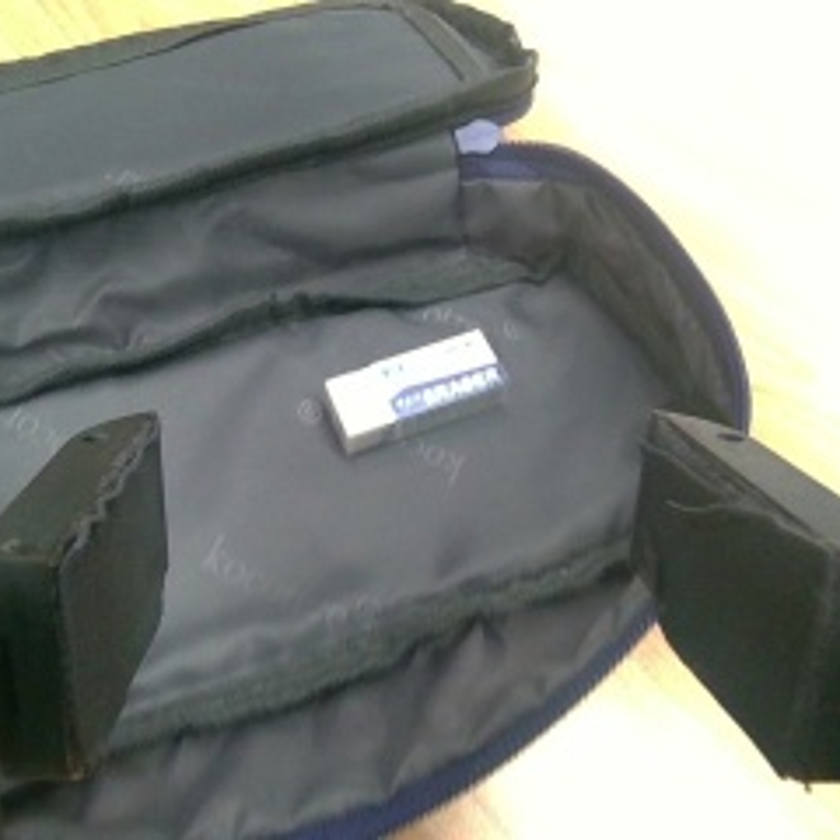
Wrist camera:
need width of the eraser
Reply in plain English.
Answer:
Roughly 1.9 centimeters.
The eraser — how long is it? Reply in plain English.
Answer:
It measures roughly 4.4 centimeters.
